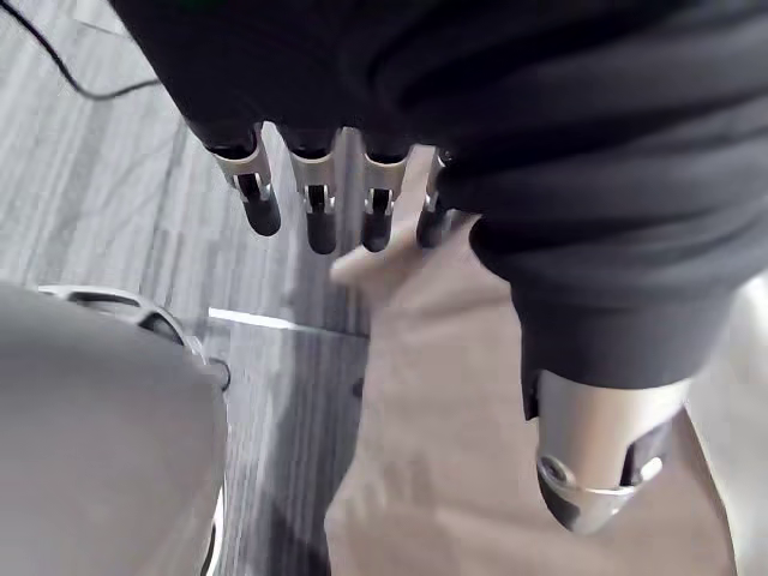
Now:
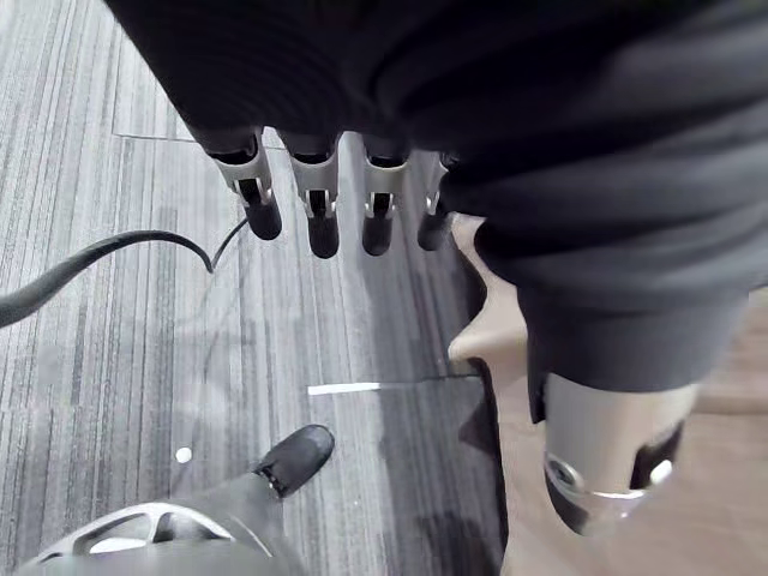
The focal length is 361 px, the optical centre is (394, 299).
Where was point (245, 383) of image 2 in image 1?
[143, 287]
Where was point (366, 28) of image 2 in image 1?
on the gripper
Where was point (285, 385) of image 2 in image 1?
[184, 300]
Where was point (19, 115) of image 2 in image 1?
out of view
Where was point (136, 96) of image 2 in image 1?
out of view
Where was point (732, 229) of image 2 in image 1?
on the gripper
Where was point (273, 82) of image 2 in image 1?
on the gripper
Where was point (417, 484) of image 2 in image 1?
[297, 423]
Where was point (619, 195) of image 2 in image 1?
on the gripper
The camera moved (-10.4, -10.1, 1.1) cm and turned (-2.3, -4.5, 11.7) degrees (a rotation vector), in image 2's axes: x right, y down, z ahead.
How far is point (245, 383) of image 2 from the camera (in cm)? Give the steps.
In image 1: (143, 287)
Lens distortion: small
With the camera's turn undone = (143, 287) rotated by (2.3, 4.5, -11.7) degrees = (184, 319)
Parallax in y = 319 − 383 = -64 px
Pixels from centre = 319 − 299 = 20 px
Depth = (focal length × move down − pixels from centre × move ahead) ÷ parallax = (361 × (-10.1) − 20 × 1.1) ÷ (-64) = (-3646.1 − 22) ÷ (-64) = -3668.1 ÷ (-64) = 57.3 cm
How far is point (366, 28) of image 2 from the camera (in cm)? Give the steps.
In image 1: it moves with the camera, so can't triangulate
Depth ≈ 5.1 cm
